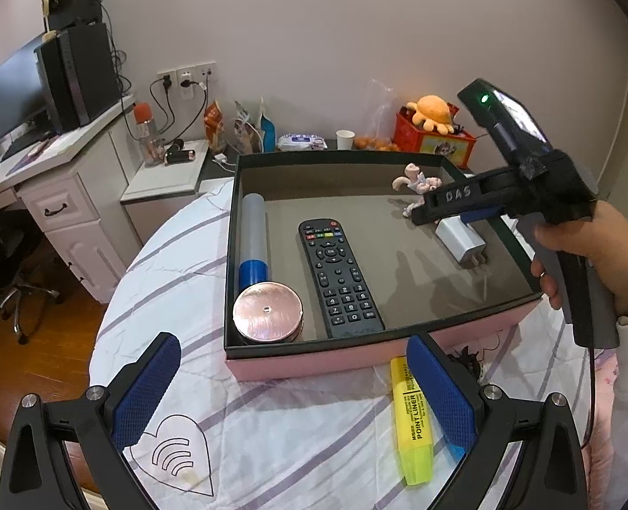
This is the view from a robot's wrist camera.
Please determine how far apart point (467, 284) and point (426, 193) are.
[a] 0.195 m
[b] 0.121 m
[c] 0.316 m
b
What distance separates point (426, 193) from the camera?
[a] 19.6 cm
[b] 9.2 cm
a
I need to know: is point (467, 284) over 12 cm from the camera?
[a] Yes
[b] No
a
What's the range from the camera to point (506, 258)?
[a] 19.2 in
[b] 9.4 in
b
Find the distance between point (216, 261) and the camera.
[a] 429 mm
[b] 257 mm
b
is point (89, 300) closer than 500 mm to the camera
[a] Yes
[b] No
b
